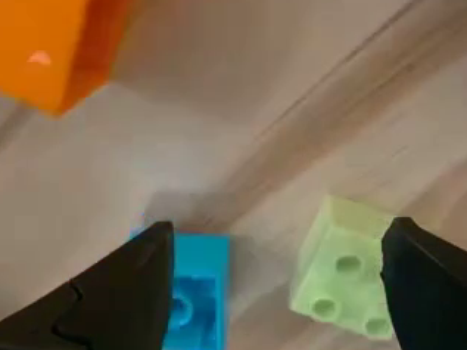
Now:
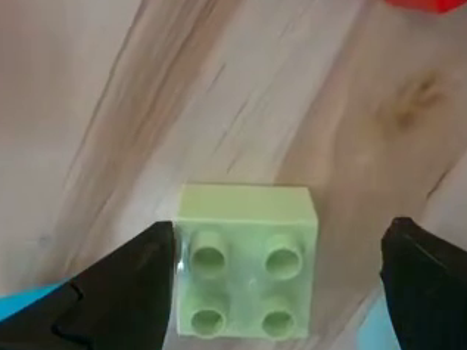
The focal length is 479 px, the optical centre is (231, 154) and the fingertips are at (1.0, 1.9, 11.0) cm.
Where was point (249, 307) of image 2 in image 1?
[360, 308]
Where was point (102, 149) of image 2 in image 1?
[275, 144]
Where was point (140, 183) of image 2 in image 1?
[297, 180]
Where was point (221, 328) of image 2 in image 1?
[333, 316]
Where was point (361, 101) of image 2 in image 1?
out of view
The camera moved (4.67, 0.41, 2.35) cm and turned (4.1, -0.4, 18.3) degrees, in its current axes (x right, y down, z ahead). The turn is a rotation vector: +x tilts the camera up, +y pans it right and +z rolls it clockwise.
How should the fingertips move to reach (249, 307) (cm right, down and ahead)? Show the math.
In image 1: (360, 308)
Lens distortion: small
With the camera's turn undone = (360, 308) rotated by (-4.1, 0.4, -18.3) degrees = (415, 296)
Parallax in x = 415 - 249 = 166 px
Pixels from centre = 415 - 231 = 184 px
Depth = (focal length * move right - pixels from centre * move ahead) / parallax = (479 * 4.67 - 184 * 2.35) / 166 = (2236.93 - 432.4) / 166 = 1804.53 / 166 = 10.9 cm
Right of the camera = (x - centre x) * depth / focal length = (249 - 231) * 10.9 / 479 = 0.4 cm
Down from the camera = (y - centre y) * depth / focal length = (307 - 154) * 10.9 / 479 = 3.5 cm
From the fingertips = (right, down, depth) - fingertips = (0.4, 3.5, 10.9) - (1.0, 1.9, 11.0) = (-0.6, 1.6, -0.1) cm
Would closing now pinch that exact spot? maybe
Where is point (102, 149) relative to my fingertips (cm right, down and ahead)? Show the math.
In image 1: (275, 144)
Lens distortion: small
With the camera's turn undone = (275, 144) rotated by (-4.1, 0.4, -18.3) degrees = (278, 164)
Parallax in x = 278 - 102 = 176 px
Pixels from centre = 278 - 231 = 47 px
Depth = (focal length * move right - pixels from centre * move ahead) / parallax = (479 * 4.67 - 47 * 2.35) / 176 = (2236.93 - 110.45) / 176 = 2126.48 / 176 = 12.1 cm
Right of the camera = (x - centre x) * depth / focal length = (102 - 231) * 12.1 / 479 = -3.3 cm
Down from the camera = (y - centre y) * depth / focal length = (149 - 154) * 12.1 / 479 = -0.1 cm
From the fingertips = (right, down, depth) - fingertips = (-3.3, -0.1, 12.1) - (1.0, 1.9, 11.0) = (-4.3, -2.0, 1.1) cm
Would closing now pinch that exact spot? no
